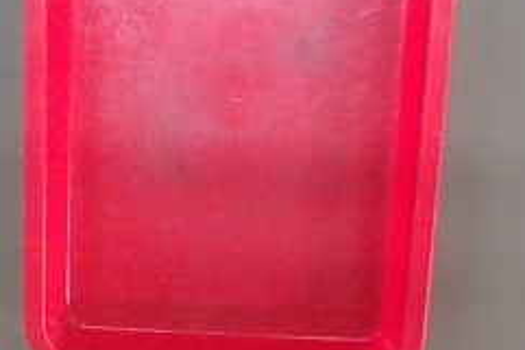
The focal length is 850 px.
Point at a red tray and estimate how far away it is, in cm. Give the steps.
Location: (238, 27)
Edge pixels: (27, 116), (440, 136)
Span in pixels = √((440 - 27)² + (136 - 116)²) = 413 px
Actual span ≈ 26.2 cm
Depth = focal length × actual span / span in pixels = 850 × 26.2 / 413 = 53.9 cm
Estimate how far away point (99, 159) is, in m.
0.563
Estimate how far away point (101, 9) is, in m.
0.548
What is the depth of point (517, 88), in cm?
55.7
